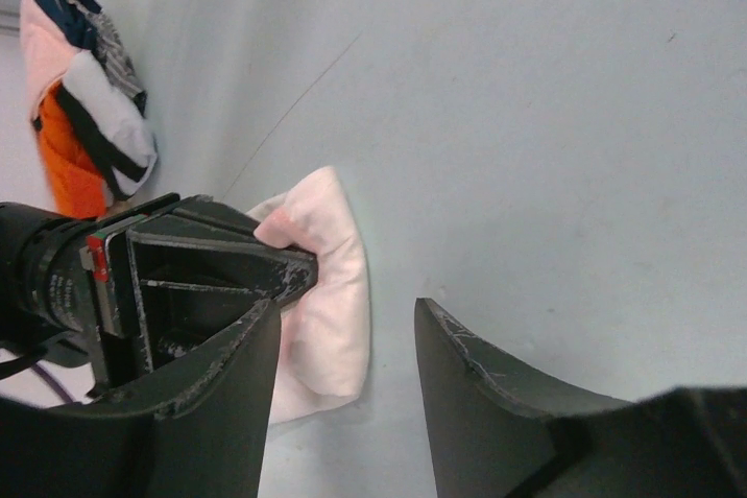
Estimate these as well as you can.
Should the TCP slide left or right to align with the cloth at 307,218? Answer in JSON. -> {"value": "left"}
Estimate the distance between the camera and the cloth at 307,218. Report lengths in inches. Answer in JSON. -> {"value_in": 6.8}
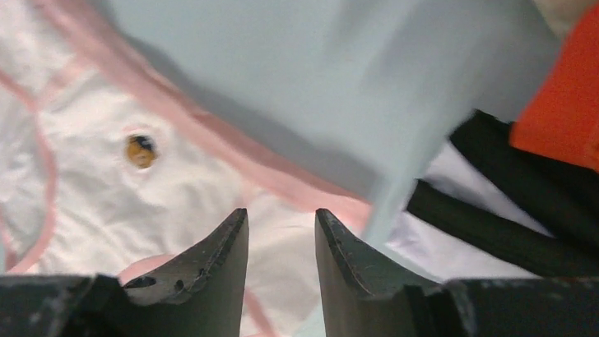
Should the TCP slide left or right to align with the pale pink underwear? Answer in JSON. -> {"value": "left"}
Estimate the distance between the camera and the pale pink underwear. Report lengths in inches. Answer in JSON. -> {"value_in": 9.7}
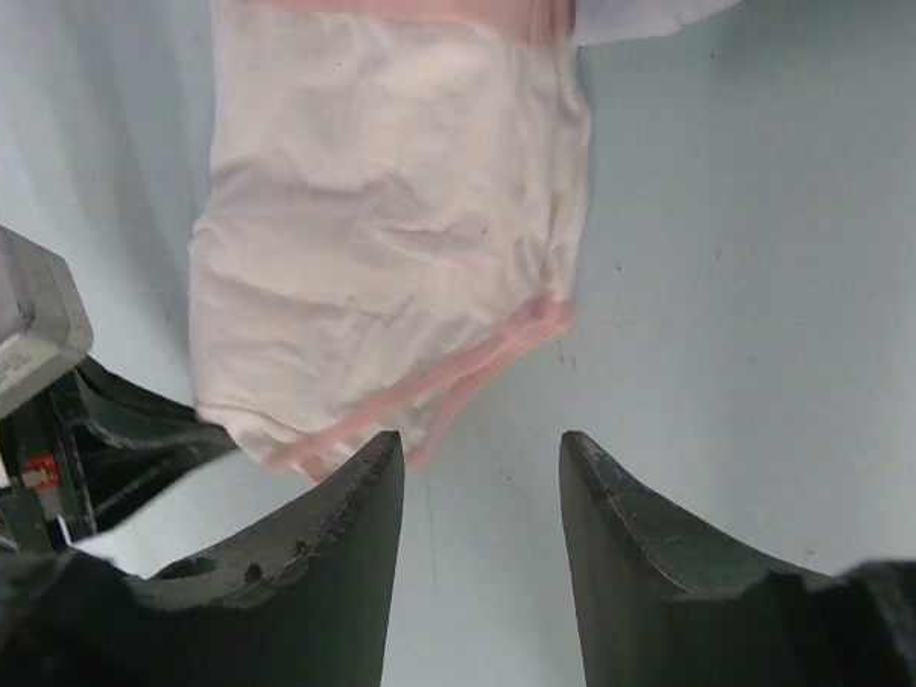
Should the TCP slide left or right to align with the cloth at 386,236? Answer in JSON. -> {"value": "left"}
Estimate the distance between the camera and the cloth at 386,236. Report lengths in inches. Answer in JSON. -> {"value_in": 9.8}
